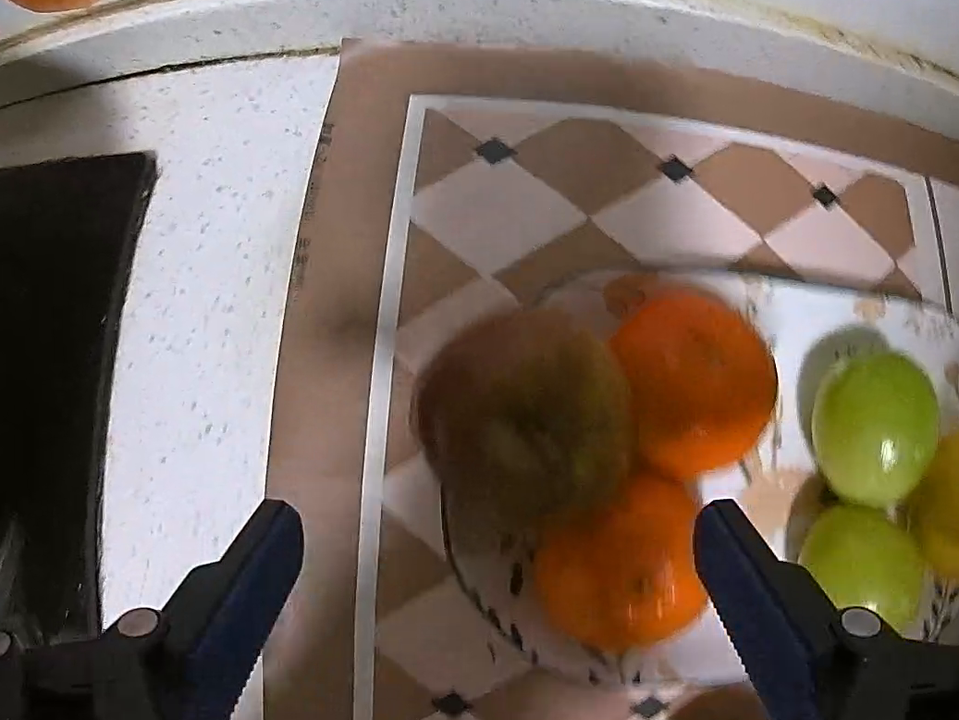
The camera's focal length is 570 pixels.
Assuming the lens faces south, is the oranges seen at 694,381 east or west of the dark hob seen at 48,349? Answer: west
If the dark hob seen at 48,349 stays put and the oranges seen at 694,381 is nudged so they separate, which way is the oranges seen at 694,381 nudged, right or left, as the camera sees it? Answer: right
